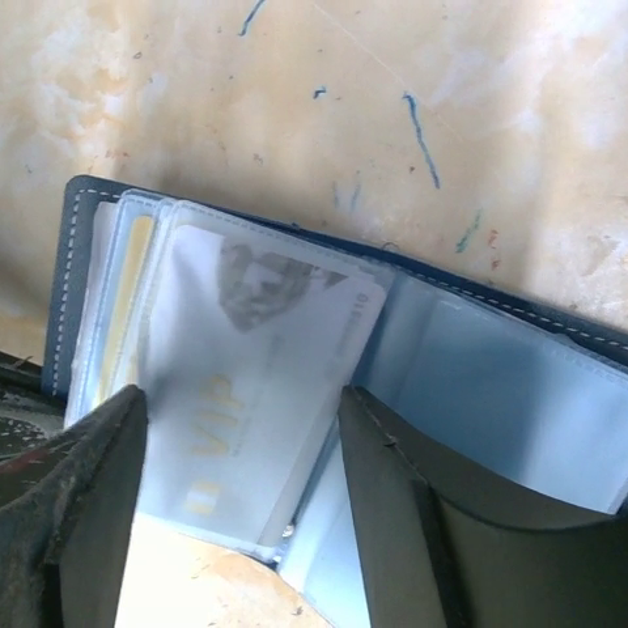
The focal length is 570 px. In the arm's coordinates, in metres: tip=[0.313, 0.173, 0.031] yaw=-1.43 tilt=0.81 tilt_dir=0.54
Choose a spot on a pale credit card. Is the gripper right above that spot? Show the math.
Pale credit card: pixel (259, 308)
Going straight down, the gripper lands at: (247, 395)
Error right in the picture ≈ 0.007 m
Error up in the picture ≈ 0.024 m
Picture right, in the arm's axes = (cos(yaw), sin(yaw)) = (cos(-1.43), sin(-1.43)) = (0.140, -0.990)
Picture up, in the arm's axes = (-sin(yaw), cos(yaw)) = (0.990, 0.140)
Move = error right × picture right + error up × picture up = 0.007 × (0.140, -0.990) + 0.024 × (0.990, 0.140) = (0.025, -0.004) m
New position = tip + move = (0.313, 0.173) + (0.025, -0.004) = (0.338, 0.169) m
Distance to move = √(0.025² + (-0.004)²) = 0.025 m
Lined up (within 0.02 m)? 0.025 ≥ 0.02, so no
